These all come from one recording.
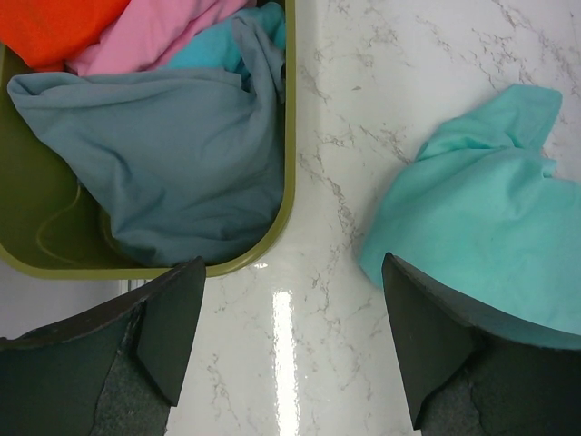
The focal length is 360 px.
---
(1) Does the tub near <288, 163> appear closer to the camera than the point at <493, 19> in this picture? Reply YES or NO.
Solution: YES
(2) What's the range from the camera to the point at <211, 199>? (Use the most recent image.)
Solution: Depth: 387 millimetres.
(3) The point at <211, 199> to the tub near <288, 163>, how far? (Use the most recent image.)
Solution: About 129 millimetres, straight-line.
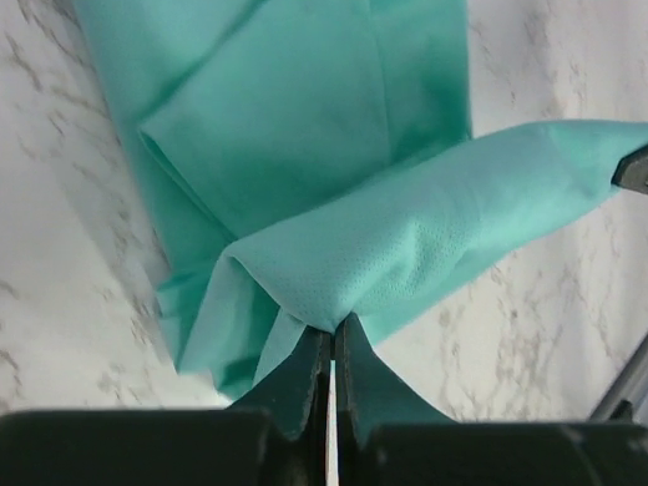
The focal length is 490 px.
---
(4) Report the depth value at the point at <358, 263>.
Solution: 134 millimetres from the camera.
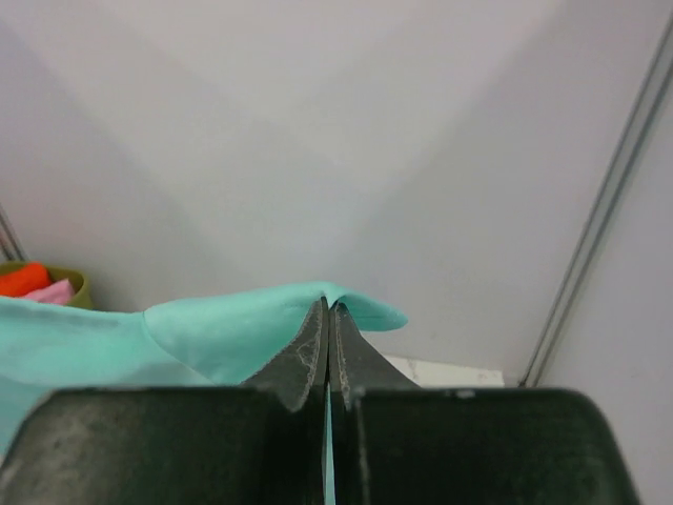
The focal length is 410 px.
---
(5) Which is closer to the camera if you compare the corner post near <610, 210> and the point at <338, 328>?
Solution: The point at <338, 328> is closer to the camera.
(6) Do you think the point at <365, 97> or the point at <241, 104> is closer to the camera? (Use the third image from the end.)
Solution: The point at <241, 104>, by the look of it.
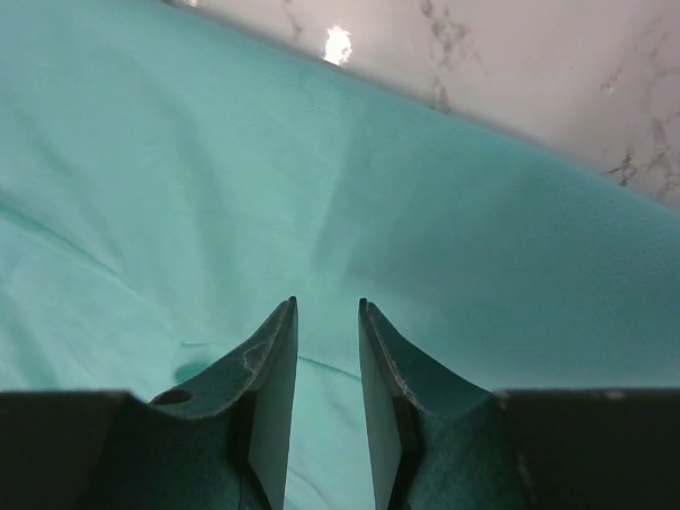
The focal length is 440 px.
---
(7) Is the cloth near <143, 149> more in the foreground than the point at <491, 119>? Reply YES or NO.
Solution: NO
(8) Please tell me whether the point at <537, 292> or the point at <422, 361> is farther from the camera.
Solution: The point at <537, 292> lies farther out.
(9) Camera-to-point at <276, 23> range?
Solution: About 138 millimetres from the camera.
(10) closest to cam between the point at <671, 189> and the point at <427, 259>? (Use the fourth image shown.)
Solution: Looks like the point at <671, 189>.
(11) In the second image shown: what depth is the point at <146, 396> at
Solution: Maybe 219 millimetres.
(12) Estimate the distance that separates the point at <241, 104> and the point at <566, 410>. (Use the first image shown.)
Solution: My estimate is 335 millimetres.
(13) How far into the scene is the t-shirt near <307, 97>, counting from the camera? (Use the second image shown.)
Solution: Approximately 234 millimetres.
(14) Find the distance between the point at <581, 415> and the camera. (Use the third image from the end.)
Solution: Estimated at 542 millimetres.
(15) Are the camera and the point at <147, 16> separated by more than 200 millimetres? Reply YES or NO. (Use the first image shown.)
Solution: YES
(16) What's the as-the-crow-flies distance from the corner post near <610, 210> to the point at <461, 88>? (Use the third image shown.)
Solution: About 309 millimetres apart.
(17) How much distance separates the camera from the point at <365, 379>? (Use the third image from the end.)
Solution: Around 92 millimetres.
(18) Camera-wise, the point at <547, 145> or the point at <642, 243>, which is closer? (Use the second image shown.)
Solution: The point at <547, 145>, by the look of it.
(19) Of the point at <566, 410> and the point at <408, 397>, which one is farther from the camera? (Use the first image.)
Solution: The point at <408, 397> lies farther out.
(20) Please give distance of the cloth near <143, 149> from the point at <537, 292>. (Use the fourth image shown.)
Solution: Straight line: 160 millimetres.
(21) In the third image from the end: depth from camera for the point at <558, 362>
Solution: It's about 484 millimetres away.
